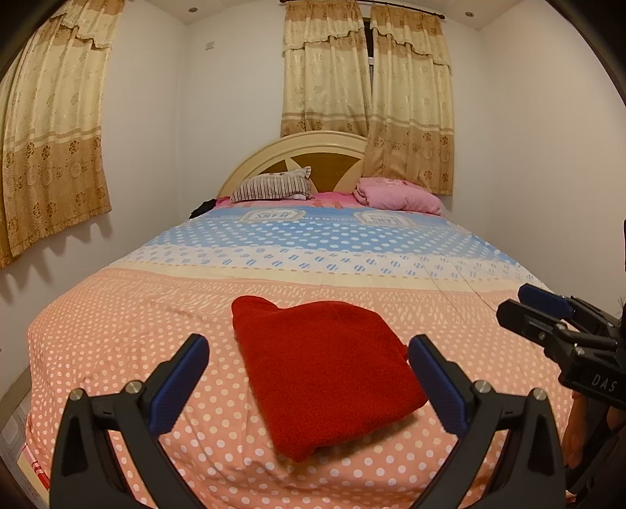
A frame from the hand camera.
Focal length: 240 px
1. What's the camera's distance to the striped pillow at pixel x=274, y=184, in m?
1.656
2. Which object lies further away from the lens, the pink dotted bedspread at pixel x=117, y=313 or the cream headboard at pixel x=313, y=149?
cream headboard
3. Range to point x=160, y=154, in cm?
167.0
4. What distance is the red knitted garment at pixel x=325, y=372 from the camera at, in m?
0.246
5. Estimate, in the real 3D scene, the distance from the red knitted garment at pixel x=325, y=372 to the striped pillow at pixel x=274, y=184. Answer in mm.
1600
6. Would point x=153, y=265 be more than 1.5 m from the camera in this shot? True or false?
False.
